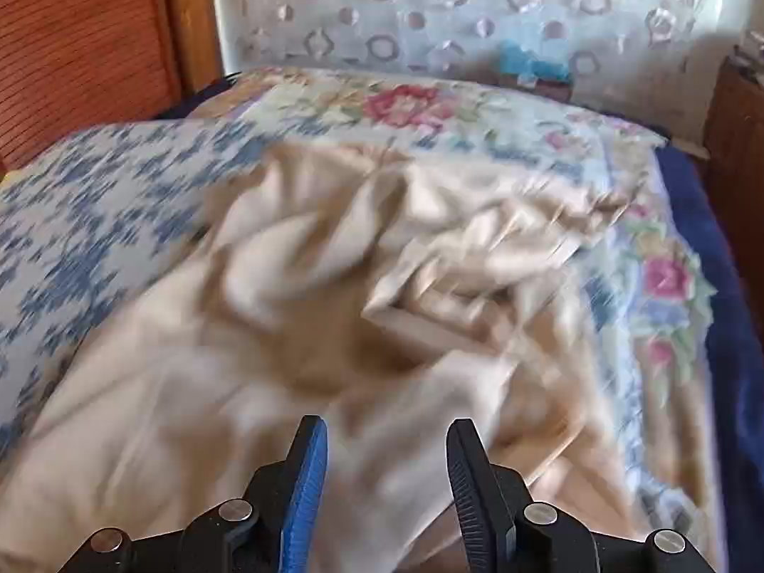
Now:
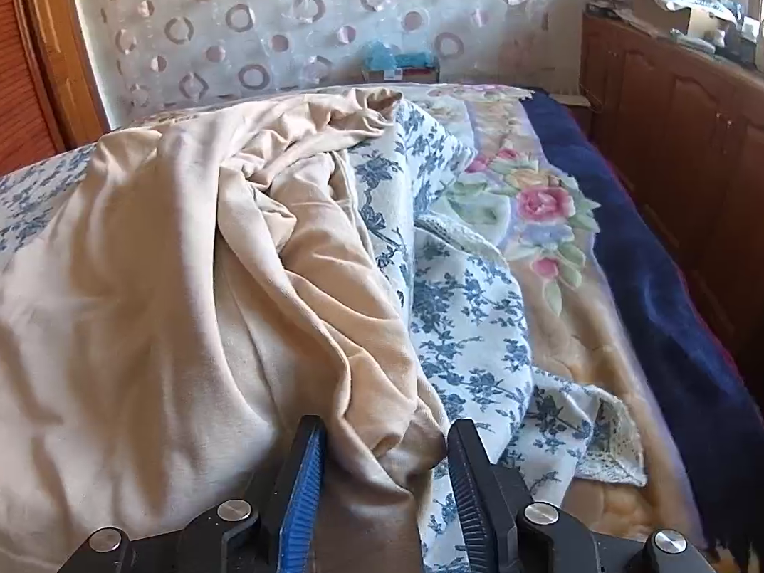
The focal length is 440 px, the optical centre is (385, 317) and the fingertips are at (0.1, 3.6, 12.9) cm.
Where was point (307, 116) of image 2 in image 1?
[536, 206]
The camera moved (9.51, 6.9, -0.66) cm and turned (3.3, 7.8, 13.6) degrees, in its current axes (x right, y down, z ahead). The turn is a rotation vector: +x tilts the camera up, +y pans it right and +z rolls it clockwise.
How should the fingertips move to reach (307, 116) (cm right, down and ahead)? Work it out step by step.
Match in image 1: (536, 206)
Lens distortion: too large to triangulate
Depth by eye ≈ 26.0 cm
Right of the camera ≈ -5.1 cm
Down from the camera ≈ -13.0 cm
Offset = (right, down, depth) − fingertips = (-5.1, -13.0, 26.0) − (0.1, 3.6, 12.9) = (-5.2, -16.6, 13.1) cm
Between the fingers? no
